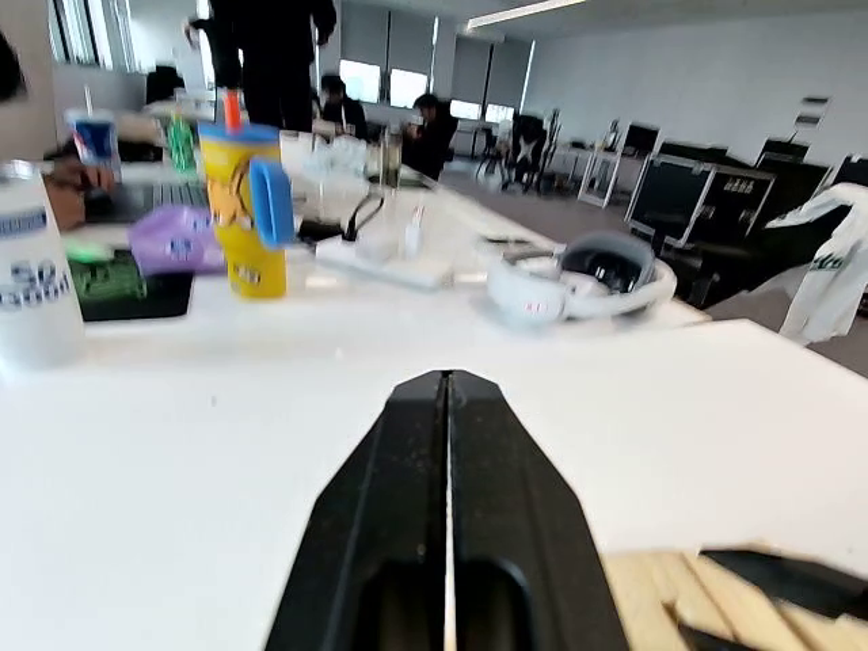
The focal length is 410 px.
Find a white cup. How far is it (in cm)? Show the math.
Position in the image: (41, 312)
Opposite edges: (42, 182), (42, 368)
Span in pixels = 368 - 182 = 186 px
Real span: about 15.4 cm
Depth = focal length * real span / span in pixels = 410 * 15.4 / 186 = 33.9 cm
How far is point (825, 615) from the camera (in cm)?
16.2
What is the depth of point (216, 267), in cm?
57.5
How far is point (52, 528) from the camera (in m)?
0.240
